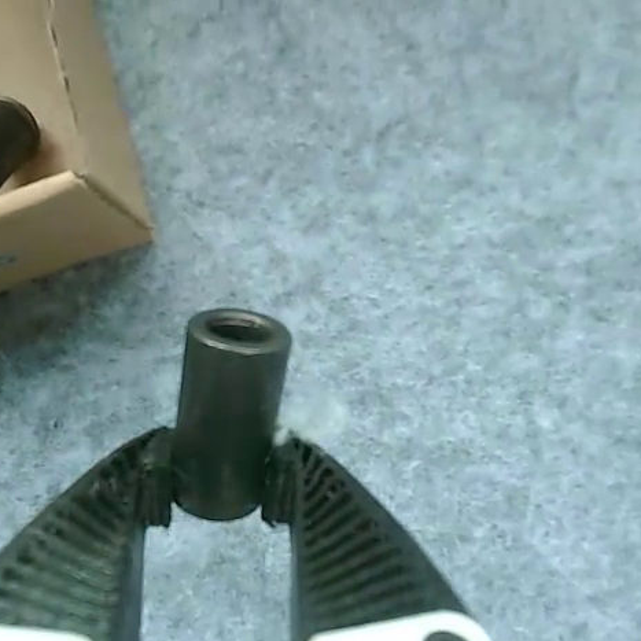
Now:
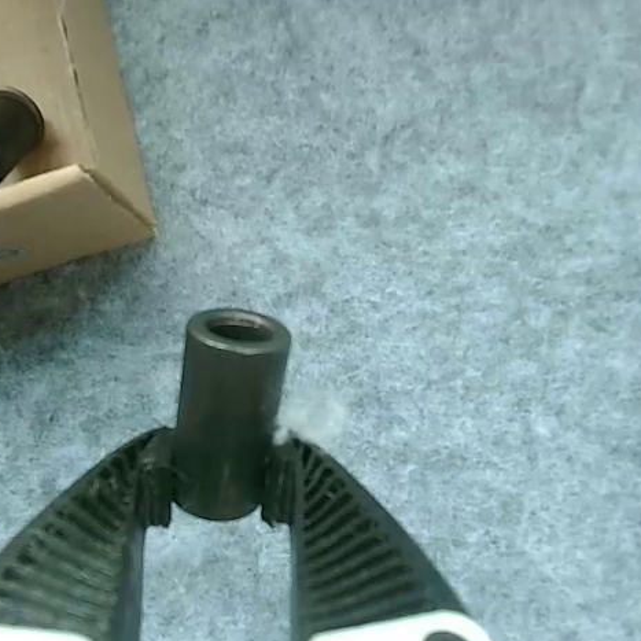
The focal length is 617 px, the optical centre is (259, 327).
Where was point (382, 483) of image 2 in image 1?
[385, 480]
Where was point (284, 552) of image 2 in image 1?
[289, 551]
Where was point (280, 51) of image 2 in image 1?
[272, 51]
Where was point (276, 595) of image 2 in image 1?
[283, 594]
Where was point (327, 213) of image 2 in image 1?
[324, 211]
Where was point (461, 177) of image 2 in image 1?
[457, 171]
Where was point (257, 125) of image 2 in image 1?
[252, 125]
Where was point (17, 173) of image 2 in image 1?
[13, 181]
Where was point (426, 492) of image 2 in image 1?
[430, 487]
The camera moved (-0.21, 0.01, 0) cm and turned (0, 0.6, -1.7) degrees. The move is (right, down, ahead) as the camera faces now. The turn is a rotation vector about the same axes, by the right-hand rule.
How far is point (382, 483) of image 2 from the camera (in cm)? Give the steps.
In image 1: (385, 480)
Lens distortion: small
Without the rotation = (385, 480) rotated by (0, -0.6, 1.7) degrees = (374, 483)
Shift in x = 374 - 382 = -8 px, too small to triangulate
Depth by eye ≈ 17.3 cm
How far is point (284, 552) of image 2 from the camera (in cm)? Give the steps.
In image 1: (289, 551)
Lens distortion: small
Without the rotation = (289, 551) rotated by (0, -0.6, 1.7) degrees = (276, 552)
Shift in x = 276 - 284 = -8 px, too small to triangulate
Depth by eye ≈ 17.6 cm
